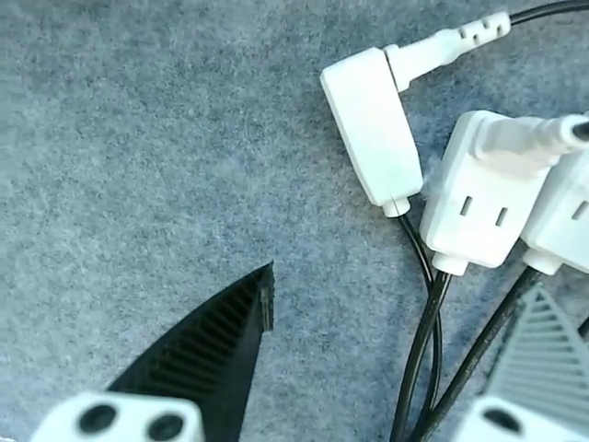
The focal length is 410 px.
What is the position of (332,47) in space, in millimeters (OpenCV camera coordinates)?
(16, -71, 167)

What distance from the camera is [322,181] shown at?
0.591 ft

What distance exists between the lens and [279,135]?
17.9 centimetres

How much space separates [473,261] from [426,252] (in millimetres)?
25

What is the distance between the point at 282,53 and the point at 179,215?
0.283ft

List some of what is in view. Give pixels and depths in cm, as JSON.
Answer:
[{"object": "white plug", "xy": [368, 124], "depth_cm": 14.4}]

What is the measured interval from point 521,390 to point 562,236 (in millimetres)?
87

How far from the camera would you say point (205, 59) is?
0.584 feet

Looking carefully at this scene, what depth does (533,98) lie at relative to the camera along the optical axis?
15.7 centimetres

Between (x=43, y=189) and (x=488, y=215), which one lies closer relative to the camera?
(x=488, y=215)

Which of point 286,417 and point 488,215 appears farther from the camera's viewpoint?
point 286,417

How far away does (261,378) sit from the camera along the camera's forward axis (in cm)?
20.6

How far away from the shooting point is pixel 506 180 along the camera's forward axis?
141 millimetres

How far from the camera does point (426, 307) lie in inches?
6.95

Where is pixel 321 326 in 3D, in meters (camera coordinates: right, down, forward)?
(0.013, 0.048, 0.195)

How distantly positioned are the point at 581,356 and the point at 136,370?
0.093 metres

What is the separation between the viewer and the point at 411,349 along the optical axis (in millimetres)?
183
